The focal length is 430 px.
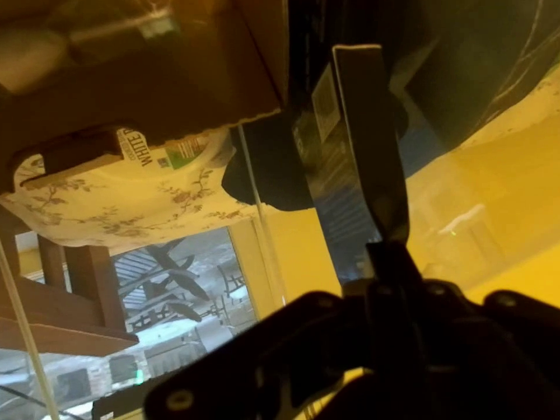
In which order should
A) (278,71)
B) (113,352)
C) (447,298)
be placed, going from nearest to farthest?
(447,298), (278,71), (113,352)

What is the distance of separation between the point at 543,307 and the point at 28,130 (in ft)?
1.038

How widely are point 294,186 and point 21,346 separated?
391mm

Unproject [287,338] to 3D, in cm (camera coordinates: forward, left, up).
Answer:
(10.3, -0.2, -3.1)

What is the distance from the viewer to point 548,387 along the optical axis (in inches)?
2.99

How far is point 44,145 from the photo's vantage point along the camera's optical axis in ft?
0.978

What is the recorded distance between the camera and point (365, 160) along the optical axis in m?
0.163

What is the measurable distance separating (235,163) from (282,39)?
0.187m

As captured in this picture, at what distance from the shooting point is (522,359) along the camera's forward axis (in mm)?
87

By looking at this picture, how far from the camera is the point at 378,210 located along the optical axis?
0.162 metres

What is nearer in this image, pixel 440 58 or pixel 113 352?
pixel 440 58

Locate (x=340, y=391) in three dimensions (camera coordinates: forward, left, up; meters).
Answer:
(0.091, -0.013, -0.039)

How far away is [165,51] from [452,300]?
0.913ft

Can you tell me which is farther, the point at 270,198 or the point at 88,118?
the point at 270,198

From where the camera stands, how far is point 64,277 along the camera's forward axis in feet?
2.047

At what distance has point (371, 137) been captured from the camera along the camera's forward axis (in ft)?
0.538

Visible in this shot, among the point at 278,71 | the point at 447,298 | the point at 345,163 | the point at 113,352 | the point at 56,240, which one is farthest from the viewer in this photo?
the point at 113,352

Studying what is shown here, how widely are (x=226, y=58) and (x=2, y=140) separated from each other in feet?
0.524

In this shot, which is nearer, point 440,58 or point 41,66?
point 440,58

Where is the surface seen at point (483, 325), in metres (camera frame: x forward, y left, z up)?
(0.099, -0.049, -0.028)

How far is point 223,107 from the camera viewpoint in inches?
11.99

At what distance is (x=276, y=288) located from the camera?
2.907 feet

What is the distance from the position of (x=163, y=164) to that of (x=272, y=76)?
0.188 metres
